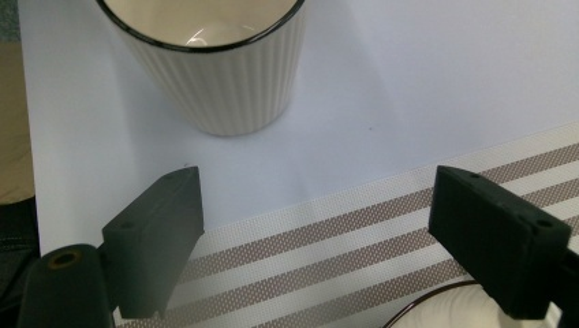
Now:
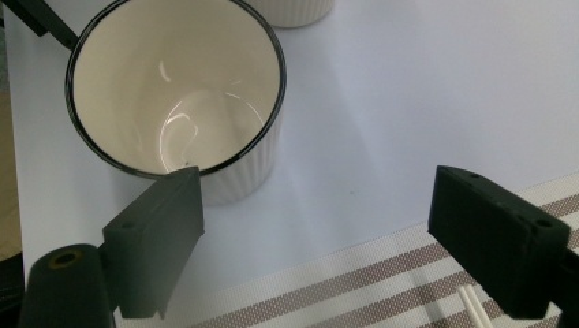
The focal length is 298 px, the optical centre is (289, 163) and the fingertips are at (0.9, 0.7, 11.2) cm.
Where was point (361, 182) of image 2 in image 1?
[375, 121]
